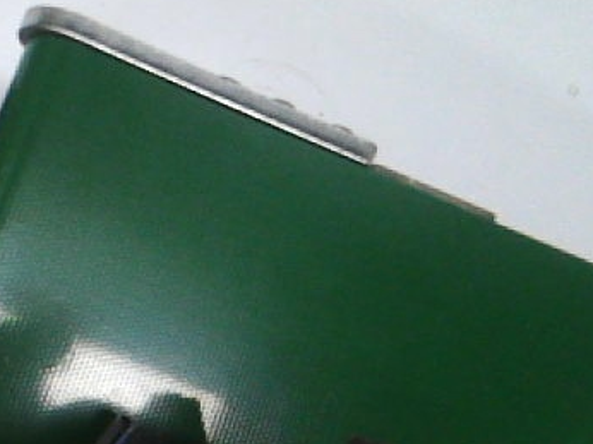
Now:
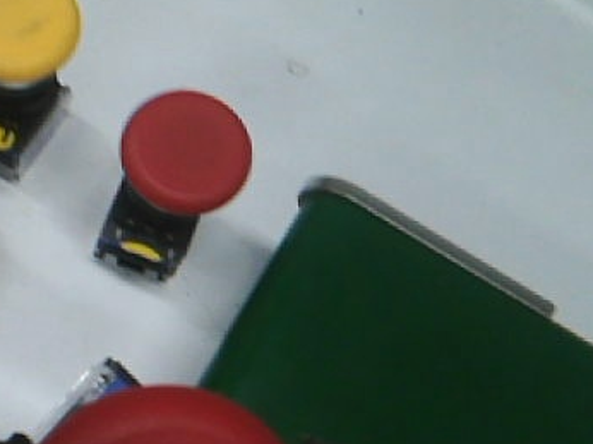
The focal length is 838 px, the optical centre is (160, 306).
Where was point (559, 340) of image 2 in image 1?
[389, 190]
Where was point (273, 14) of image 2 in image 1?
out of view
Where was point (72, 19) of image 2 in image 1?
out of view
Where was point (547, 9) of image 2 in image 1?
out of view
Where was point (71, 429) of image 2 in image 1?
on the gripper
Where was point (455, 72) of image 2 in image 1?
out of view
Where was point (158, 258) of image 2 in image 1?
out of view
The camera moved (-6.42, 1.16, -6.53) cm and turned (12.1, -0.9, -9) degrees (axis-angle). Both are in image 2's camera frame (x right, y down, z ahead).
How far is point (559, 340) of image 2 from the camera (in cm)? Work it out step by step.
In image 1: (389, 190)
Lens distortion: small
Corrected for the turn = (389, 190) rotated by (-12.1, 0.9, 9) degrees = (404, 405)
Disparity in x = 404 - 559 = -155 px
Pixels from centre = 404 - 160 = 244 px
Depth = (focal length * move right - pixels from centre * move ahead) / disparity = (838 * (-6.42) - 244 * (-6.53)) / (-155) = (-5379.96 - (-1593.32)) / (-155) = -3786.64 / (-155) = 24.4 cm
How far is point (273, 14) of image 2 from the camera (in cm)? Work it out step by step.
In image 1: out of view, so can't triangulate
Depth ~ 34.1 cm
